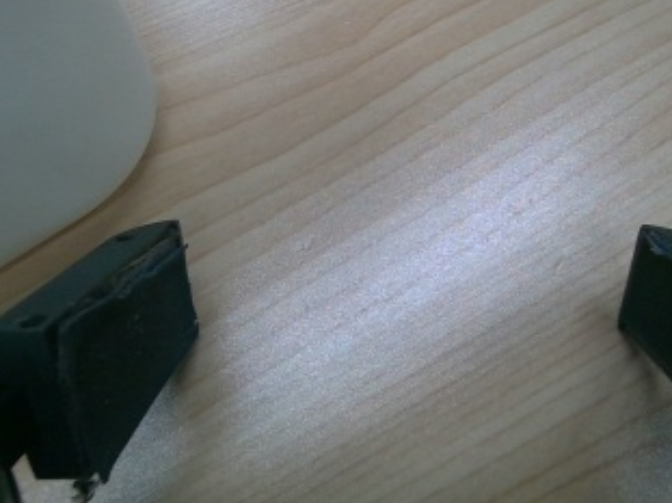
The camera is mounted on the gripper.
Question: How far would I have to move to get from the bin seen at (16, 126) to the point at (370, 57) in a straight line, in centimeters? Leave out the unit.
Answer: 8.3

Question: Find the distance between the bin seen at (16, 126) and the camera. Measure in centimeters. Leave out the unit.
Answer: 8.5

Question: How much farther off is the point at (370, 57) than the point at (275, 413), in centimeters? Leave out the unit.
Answer: 3.2

Question: Along the viewing direction, how far away is the point at (476, 294), in centimeters? Leave out the unit.
Answer: 10.2

Question: Going by depth from the camera, is the point at (29, 91) the nearer one relative to the point at (299, 234)? Write 1 for yes and 0 for no.
Answer: 1

Question: What is the distance between the camera and the point at (655, 113), in centimeters? Leave out the unit.
Answer: 11.6

Question: From the point at (275, 413), how far is the point at (299, 234), in centimeters? Leave out the unit.
Answer: 3.9

